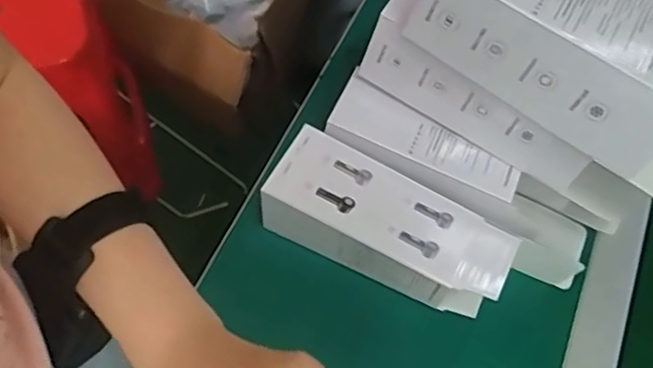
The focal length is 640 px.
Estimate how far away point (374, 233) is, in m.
0.48
